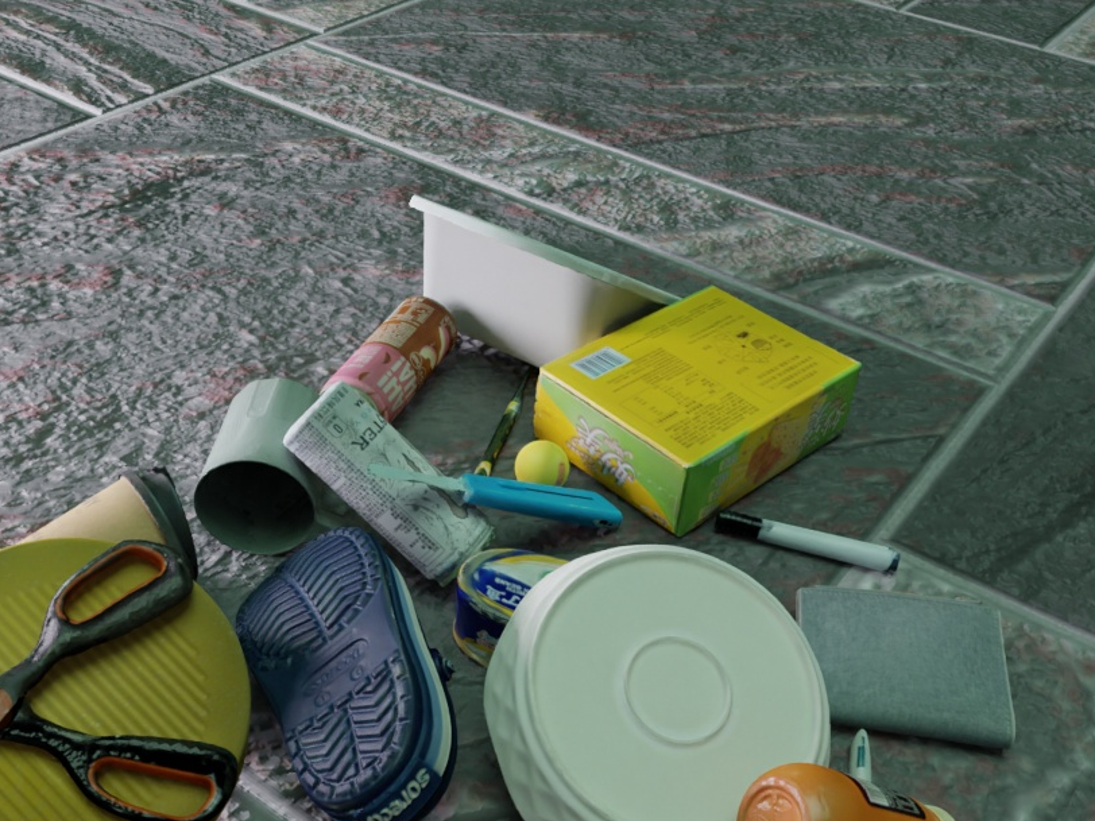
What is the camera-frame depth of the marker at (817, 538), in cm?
88.6
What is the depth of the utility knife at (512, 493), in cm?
82.7
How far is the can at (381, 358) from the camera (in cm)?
98.8
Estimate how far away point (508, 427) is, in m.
0.977
